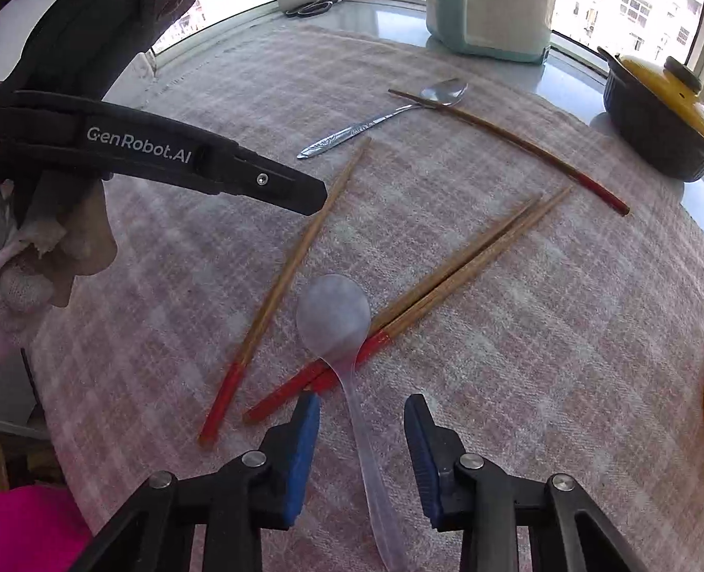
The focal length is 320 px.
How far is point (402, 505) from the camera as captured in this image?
0.372 ft

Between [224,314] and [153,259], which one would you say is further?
[153,259]

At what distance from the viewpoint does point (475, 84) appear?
248 mm

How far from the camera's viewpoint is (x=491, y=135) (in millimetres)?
209

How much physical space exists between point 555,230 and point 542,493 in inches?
6.30

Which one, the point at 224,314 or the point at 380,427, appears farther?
the point at 224,314

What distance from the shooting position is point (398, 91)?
0.793ft

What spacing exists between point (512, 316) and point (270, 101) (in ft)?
0.905

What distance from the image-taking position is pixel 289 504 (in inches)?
2.43

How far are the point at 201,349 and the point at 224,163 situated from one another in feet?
0.359

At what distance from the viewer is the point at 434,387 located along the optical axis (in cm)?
13.6

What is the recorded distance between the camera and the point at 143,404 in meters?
0.146

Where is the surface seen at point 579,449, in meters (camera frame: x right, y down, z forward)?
(0.113, 0.078, 0.111)

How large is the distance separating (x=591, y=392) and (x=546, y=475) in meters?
0.050

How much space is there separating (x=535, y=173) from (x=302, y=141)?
173mm

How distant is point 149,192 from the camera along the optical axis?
0.228 m

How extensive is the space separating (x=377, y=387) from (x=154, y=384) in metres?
0.127

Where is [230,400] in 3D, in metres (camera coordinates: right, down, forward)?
(-0.062, 0.056, 0.143)

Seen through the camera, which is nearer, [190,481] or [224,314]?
[190,481]

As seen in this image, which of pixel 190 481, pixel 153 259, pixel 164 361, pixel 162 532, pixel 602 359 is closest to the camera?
pixel 162 532

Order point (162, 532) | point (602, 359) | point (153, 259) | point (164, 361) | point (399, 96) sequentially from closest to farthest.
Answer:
point (162, 532), point (602, 359), point (164, 361), point (153, 259), point (399, 96)

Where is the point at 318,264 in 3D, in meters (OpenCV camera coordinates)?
(-0.018, -0.012, 0.172)

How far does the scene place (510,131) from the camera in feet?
0.694
